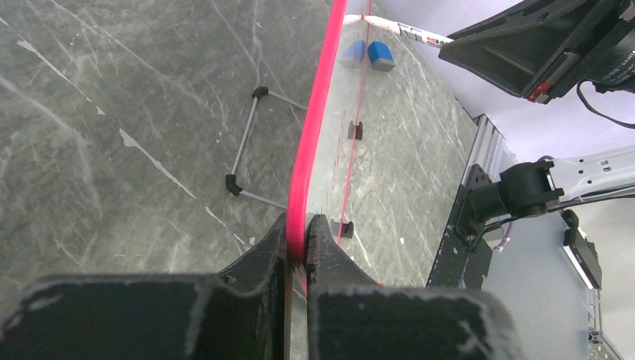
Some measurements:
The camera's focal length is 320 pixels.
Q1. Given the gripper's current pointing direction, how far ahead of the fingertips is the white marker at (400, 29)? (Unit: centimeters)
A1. About 21.4 cm

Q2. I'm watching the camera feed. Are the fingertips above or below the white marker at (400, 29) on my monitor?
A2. Below

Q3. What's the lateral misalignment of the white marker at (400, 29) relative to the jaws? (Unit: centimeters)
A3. 8.1 cm to the right

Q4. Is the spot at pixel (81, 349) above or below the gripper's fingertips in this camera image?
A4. Below

